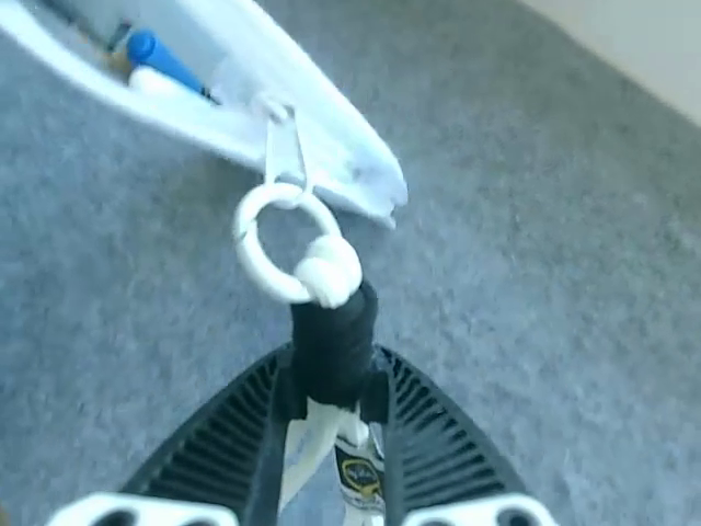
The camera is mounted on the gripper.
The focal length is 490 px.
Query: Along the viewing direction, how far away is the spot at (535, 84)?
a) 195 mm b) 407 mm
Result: b
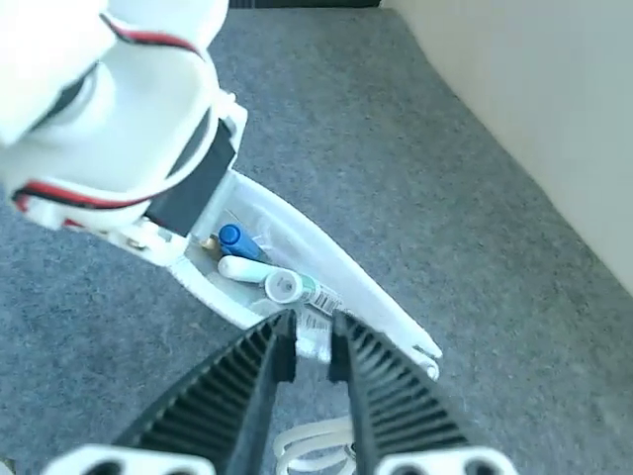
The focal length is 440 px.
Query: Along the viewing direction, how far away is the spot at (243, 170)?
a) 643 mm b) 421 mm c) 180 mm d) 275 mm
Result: b
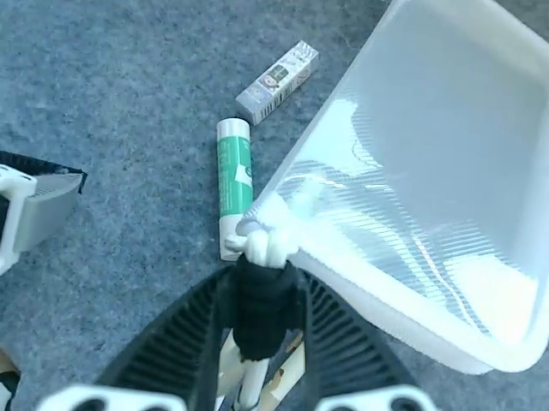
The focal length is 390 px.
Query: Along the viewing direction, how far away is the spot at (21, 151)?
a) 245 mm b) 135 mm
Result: a
